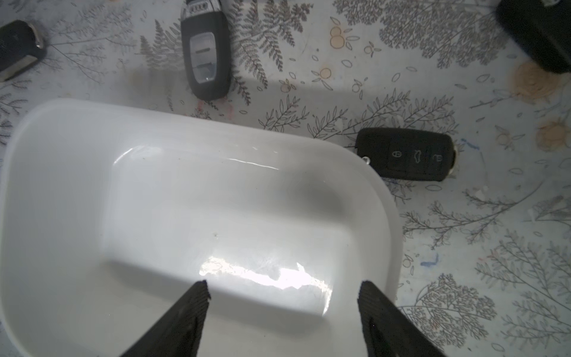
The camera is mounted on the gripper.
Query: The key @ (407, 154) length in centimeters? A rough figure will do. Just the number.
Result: 7
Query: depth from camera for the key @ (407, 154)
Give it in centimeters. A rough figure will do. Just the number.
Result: 14
